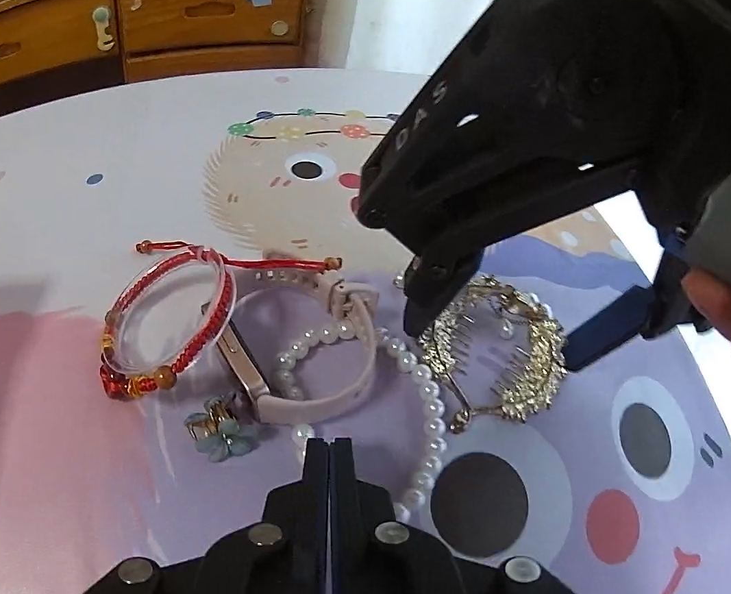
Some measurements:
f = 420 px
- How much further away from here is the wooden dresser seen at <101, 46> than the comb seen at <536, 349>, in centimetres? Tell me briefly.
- The wooden dresser seen at <101, 46> is farther by 37.9 centimetres.
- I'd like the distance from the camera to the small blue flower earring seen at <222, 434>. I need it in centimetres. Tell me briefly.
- The camera is 13.0 centimetres from the small blue flower earring seen at <222, 434>.
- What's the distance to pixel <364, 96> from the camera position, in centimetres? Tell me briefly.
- It's 32.0 centimetres away.
